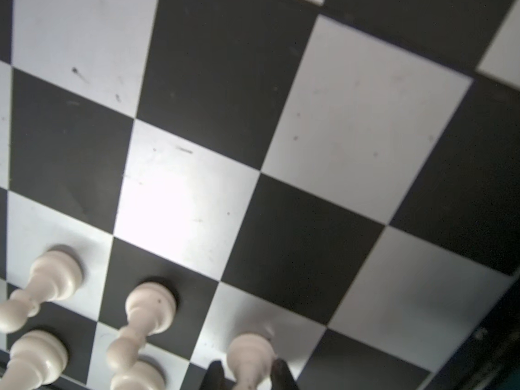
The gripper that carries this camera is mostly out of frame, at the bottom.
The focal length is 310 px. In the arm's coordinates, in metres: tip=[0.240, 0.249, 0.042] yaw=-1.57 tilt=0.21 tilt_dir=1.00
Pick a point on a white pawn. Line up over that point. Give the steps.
White pawn: pixel (247, 351)
Going straight down, the gripper lands at: (241, 378)
Offset right in the picture: about 0.001 m
Offset up in the picture: about 0.006 m
Picture right, in the arm's axes = (cos(yaw), sin(yaw)) = (cos(-1.57), sin(-1.57)) = (0.001, -1.000)
Picture up, in the arm's axes = (-sin(yaw), cos(yaw)) = (1.000, 0.001)
Move = offset right * picture right + offset up * picture up = 0.001 * (0.001, -1.000) + 0.006 * (1.000, 0.001) = (0.006, -0.001) m
Goal = tip + move = (0.240, 0.249) + (0.006, -0.001) = (0.246, 0.248) m
Length of the move = sqrt(0.006^2 + (-0.001)^2) = 0.006 m
Lined up before the move (within 0.02 m)? 0.006 < 0.02, so yes
